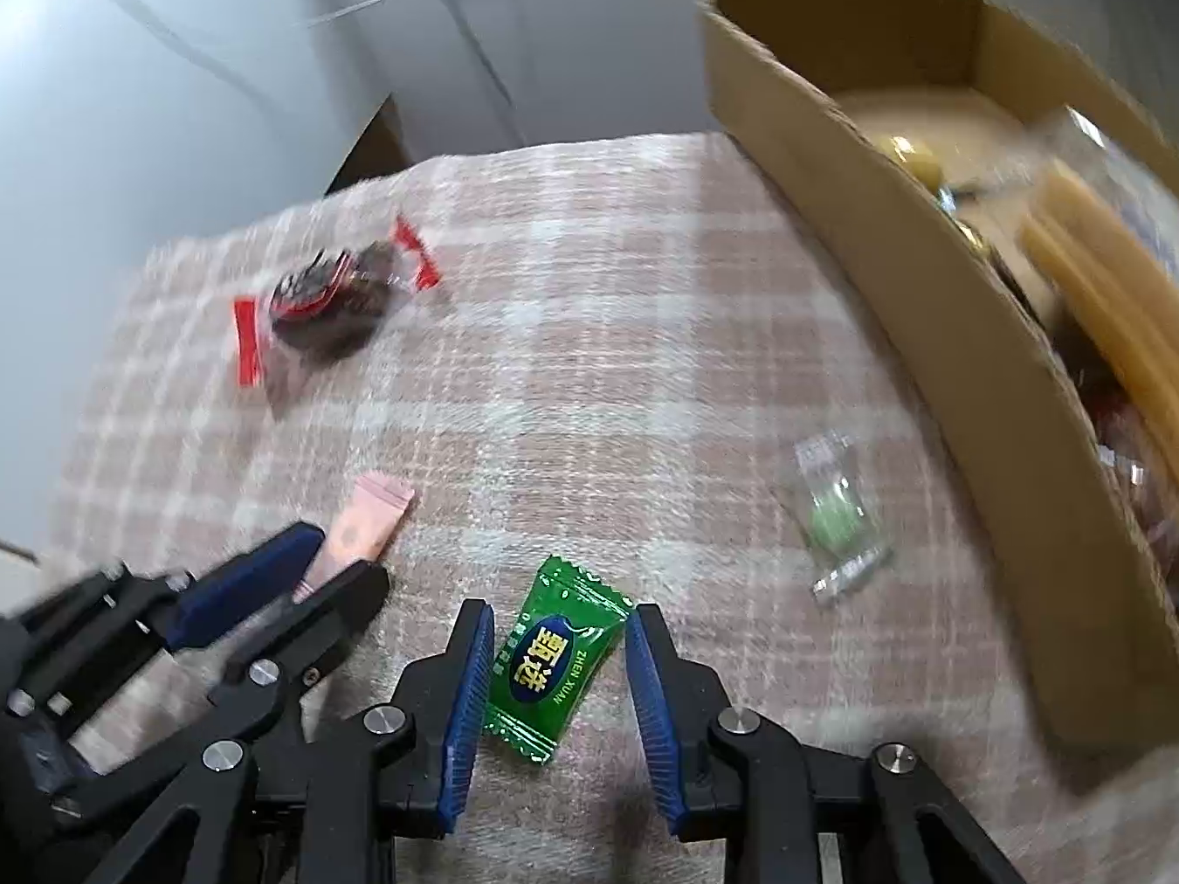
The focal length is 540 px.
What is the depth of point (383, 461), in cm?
16.0
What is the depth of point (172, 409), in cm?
20.3
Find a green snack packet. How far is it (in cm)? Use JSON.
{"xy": [567, 625], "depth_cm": 12.1}
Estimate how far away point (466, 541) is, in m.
0.143
